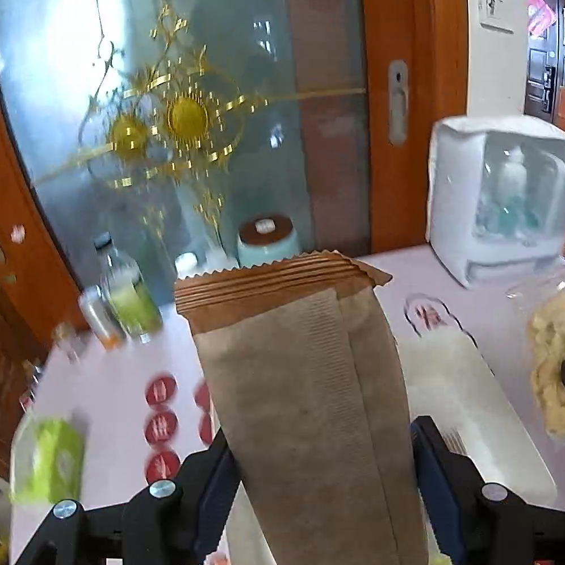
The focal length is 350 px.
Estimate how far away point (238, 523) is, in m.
0.301
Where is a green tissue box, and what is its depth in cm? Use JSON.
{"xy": [45, 452], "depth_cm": 33.9}
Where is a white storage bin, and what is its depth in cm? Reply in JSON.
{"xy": [474, 405], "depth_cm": 40.6}
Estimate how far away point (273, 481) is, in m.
0.092
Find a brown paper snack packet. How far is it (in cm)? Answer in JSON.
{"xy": [309, 421], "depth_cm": 9.3}
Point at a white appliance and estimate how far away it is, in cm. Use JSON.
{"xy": [502, 200], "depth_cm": 48.1}
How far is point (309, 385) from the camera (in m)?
0.092
